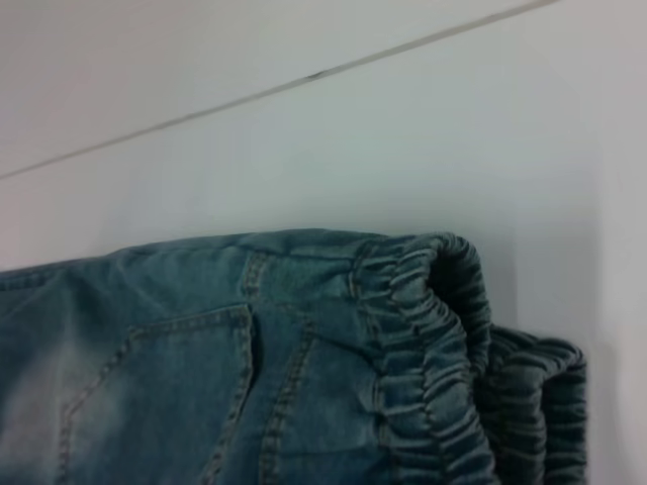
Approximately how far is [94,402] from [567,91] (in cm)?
33.4

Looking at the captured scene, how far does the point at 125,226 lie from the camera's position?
449 mm

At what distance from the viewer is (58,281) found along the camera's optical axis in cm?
45.3

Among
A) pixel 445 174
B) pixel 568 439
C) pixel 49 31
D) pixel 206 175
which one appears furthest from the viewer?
pixel 49 31

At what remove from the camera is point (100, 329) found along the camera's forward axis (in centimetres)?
41.9

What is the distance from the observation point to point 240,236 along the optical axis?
13.93 inches

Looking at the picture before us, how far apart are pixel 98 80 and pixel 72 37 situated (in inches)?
3.57

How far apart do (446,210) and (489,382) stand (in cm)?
9.2

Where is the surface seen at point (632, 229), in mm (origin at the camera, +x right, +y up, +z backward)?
(128, 6, -261)

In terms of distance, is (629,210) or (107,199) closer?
(629,210)

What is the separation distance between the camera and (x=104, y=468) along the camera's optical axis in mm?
371

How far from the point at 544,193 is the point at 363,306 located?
10.0cm

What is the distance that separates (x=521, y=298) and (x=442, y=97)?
123mm

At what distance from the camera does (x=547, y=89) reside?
0.304 metres

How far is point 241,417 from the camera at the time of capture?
1.061 ft

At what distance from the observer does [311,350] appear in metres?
0.312

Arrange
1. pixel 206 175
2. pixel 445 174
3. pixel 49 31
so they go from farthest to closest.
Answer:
1. pixel 49 31
2. pixel 206 175
3. pixel 445 174

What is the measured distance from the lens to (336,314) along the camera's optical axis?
0.293 meters

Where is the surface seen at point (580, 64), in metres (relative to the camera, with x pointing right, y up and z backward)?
(0.121, 0.087, -0.299)

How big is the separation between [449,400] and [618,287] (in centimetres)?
8.6

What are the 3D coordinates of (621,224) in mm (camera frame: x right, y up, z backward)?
(124, 8, -264)

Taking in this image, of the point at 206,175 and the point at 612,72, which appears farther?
the point at 206,175

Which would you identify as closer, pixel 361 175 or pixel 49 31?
pixel 361 175
